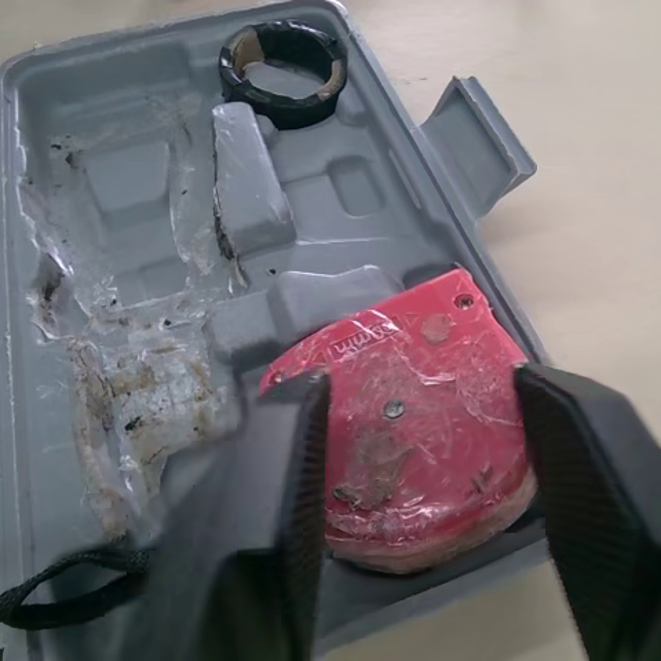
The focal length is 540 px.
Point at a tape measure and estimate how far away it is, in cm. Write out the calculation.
Location: (412, 460)
Opposite edges: (363, 310), (469, 546)
Size in the image = √((469 − 363)² + (546 − 310)²) = 259 px
Physical size ≈ 5.7 cm
Distance = focal length × physical size ÷ size in the image = 540 × 5.7 ÷ 259 = 11.9 cm
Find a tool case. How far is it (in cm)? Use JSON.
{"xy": [137, 179], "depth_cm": 17.4}
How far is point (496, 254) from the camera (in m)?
0.173
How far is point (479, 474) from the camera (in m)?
0.106
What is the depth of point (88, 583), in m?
0.109
